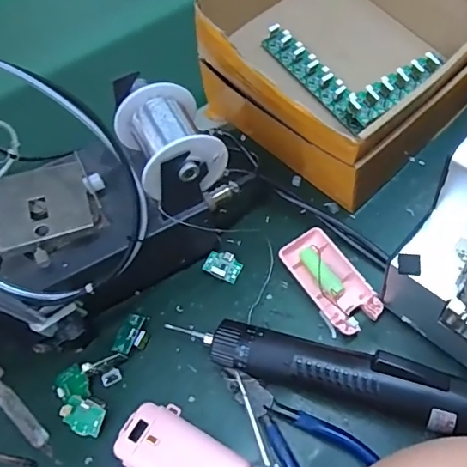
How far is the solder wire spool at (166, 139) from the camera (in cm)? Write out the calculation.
Endpoints: (147, 84), (202, 192)
Real span ≈ 9.1 cm
Apparent span = √((202 - 147)² + (192 - 84)²) = 121 px
Focal length ≈ 490 px
Distance from the camera = focal length · real span / apparent span = 490 · 9.1 / 121 = 36.9 cm
